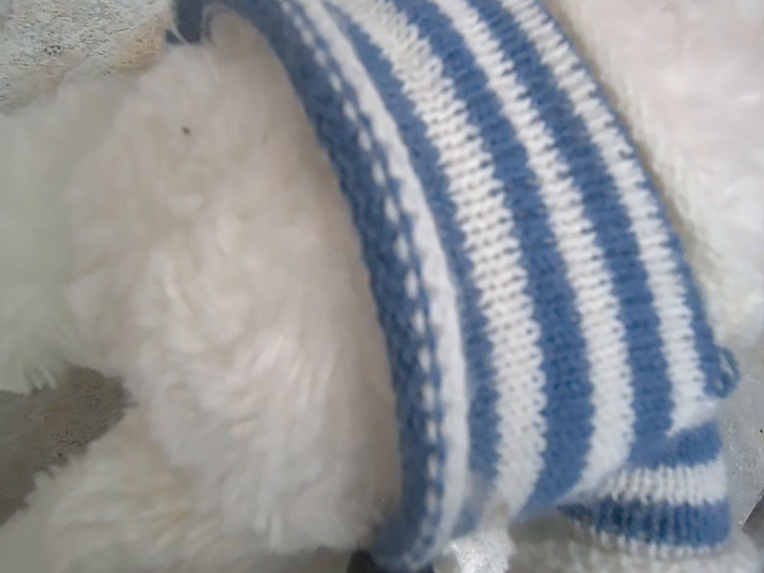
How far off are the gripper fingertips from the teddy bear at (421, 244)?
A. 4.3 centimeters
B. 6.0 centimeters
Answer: B
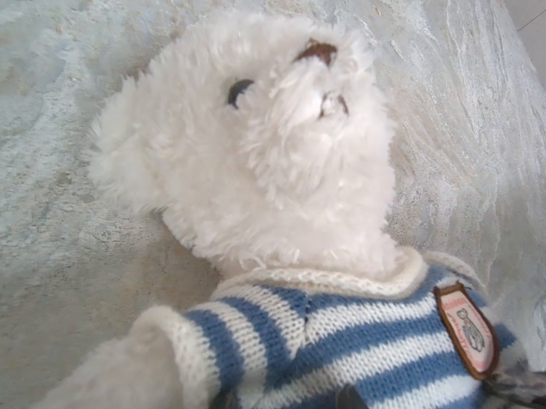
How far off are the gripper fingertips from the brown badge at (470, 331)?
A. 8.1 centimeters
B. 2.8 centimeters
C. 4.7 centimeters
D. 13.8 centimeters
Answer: A
